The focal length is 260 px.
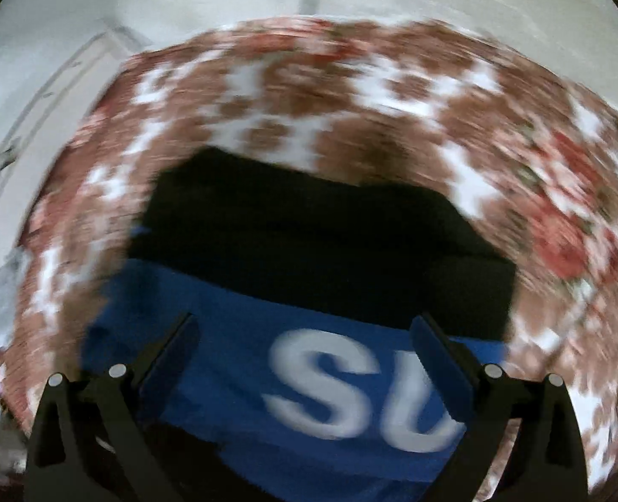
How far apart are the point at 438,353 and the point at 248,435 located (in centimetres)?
24.1

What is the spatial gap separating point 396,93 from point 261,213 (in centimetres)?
31.3

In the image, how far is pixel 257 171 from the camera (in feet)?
1.015

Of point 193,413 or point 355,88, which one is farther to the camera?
point 355,88

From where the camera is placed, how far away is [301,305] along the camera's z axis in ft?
0.823

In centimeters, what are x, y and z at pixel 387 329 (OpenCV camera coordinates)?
(7.6, 7.6, 23.5)

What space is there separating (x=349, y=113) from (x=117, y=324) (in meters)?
0.478

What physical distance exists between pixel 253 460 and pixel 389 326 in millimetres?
212

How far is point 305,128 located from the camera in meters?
0.375

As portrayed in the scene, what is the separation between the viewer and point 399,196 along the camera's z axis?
261mm

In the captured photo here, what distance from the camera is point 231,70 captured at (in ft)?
1.458

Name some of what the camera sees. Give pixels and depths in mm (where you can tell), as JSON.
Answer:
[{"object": "floral blanket", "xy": [349, 96], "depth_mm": 382}, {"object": "white wall", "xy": [179, 3]}, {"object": "black panel", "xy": [307, 233], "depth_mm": 269}]

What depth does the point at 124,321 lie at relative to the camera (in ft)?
0.930

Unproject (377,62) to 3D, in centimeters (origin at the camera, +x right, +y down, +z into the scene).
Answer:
(13.1, -35.7, 38.5)

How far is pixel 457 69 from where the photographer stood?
33.5cm

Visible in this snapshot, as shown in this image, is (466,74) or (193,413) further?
(466,74)

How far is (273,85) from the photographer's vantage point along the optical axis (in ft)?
1.340

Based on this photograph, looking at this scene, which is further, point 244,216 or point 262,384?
point 244,216
